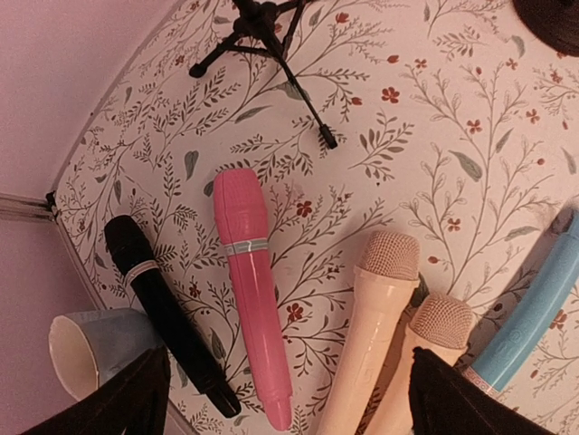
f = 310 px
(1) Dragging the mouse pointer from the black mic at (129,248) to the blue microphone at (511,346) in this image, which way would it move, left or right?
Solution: right
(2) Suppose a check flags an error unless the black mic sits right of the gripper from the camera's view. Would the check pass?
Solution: no
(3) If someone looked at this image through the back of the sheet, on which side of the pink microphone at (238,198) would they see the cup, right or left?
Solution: right
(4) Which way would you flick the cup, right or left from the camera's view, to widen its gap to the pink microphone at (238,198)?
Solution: left
